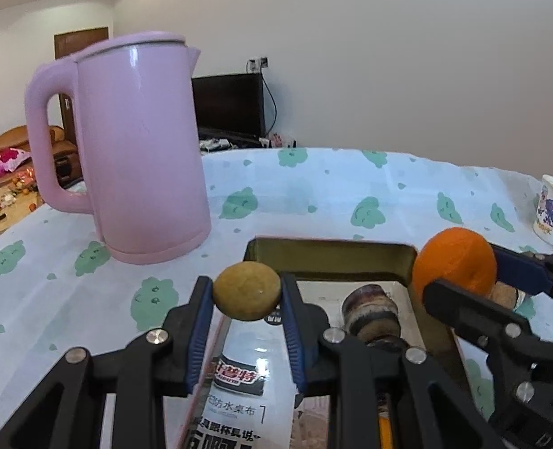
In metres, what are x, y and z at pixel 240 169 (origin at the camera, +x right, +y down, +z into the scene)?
(-0.052, -0.079, 0.389)

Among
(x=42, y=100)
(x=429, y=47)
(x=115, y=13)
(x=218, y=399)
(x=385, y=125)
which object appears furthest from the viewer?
(x=115, y=13)

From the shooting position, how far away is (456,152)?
1126 millimetres

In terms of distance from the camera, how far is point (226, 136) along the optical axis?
6.345ft

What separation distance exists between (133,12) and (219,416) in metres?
3.911

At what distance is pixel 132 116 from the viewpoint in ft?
0.672

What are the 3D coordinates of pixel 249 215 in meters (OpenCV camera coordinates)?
(-0.035, -0.012, 0.354)

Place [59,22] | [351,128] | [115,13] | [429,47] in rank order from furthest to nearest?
[115,13]
[59,22]
[351,128]
[429,47]

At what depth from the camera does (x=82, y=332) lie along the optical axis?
0.572 feet

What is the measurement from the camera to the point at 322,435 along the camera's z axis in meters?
0.127

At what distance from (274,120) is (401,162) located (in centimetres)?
151.8

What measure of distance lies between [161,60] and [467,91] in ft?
4.476

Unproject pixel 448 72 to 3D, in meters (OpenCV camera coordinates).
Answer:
(0.852, -0.709, 0.980)

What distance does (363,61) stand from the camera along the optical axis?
123.5 cm

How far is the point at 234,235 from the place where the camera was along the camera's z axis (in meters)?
0.315

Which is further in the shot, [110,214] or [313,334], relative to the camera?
[110,214]

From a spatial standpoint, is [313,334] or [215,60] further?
[215,60]

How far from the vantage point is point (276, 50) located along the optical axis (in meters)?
1.525

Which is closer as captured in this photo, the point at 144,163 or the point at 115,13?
the point at 144,163

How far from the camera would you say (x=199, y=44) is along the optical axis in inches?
75.07

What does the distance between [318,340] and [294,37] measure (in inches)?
70.12

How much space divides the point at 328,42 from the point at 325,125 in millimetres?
504

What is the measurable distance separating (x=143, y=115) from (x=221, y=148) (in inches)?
64.94
